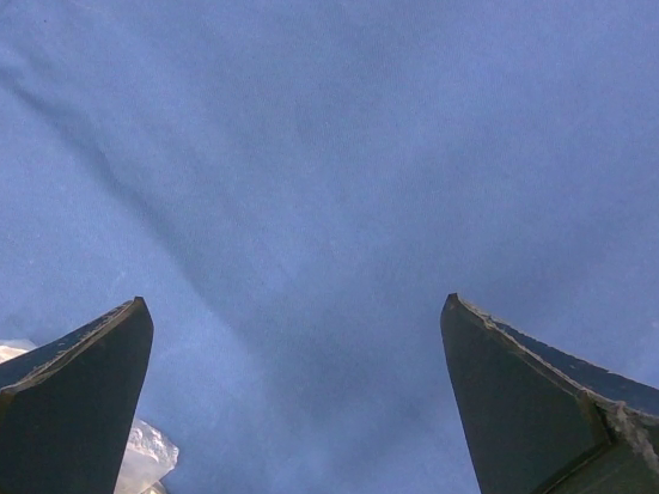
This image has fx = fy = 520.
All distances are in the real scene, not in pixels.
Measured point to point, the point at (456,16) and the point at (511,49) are 0.03 m apart.
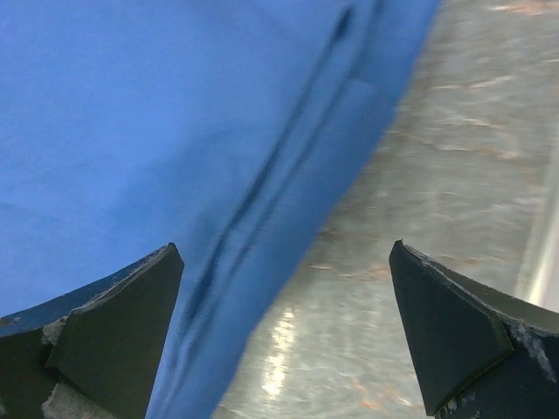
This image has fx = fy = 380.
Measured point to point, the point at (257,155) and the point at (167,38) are 0.08 m apart.
